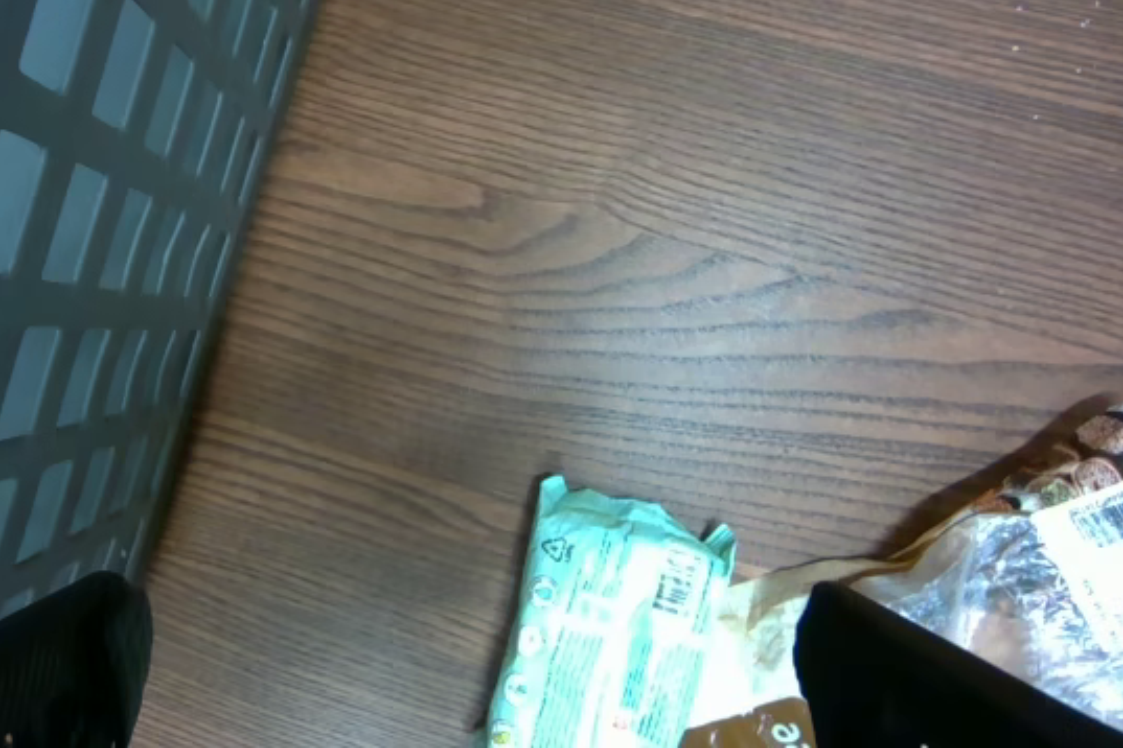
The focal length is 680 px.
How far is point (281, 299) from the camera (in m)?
0.288
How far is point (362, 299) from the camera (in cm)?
28.5
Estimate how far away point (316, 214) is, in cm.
28.6
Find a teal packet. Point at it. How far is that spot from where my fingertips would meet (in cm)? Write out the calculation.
Where the fingertips would meet: at (455, 613), depth ≈ 9.5 cm
Teal packet: at (624, 581), depth ≈ 25.7 cm
Forward = object depth - fingertip depth = 25.7 - 9.5 = 16.2 cm
Right of the fingertips ≈ 6.2 cm
Down from the fingertips ≈ 4.5 cm
Total distance = √(forward² + right² + down²) = √(16.2² + 6.2² + 4.5²) = 17.9 cm
